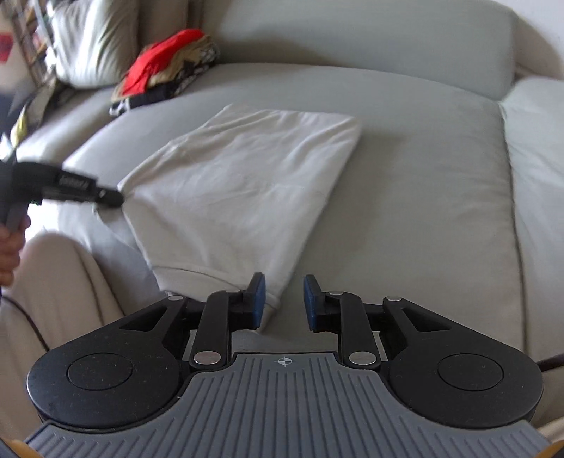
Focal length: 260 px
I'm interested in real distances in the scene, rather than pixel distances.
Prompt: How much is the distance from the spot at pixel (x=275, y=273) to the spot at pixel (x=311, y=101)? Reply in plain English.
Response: About 31.6 cm apart.

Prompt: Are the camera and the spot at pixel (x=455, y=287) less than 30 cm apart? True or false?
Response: true

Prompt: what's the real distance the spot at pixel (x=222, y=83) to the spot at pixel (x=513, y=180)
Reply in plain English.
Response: Roughly 57.3 cm in a straight line.

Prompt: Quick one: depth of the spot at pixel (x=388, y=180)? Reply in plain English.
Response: It's 25.5 cm away.

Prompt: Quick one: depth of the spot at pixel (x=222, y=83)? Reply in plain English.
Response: 50.7 cm from the camera.

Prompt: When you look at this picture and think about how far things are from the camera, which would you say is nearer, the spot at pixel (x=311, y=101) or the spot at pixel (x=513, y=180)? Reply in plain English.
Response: the spot at pixel (x=513, y=180)

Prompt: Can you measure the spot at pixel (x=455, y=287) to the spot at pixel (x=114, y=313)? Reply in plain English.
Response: Looks like 28.1 cm.

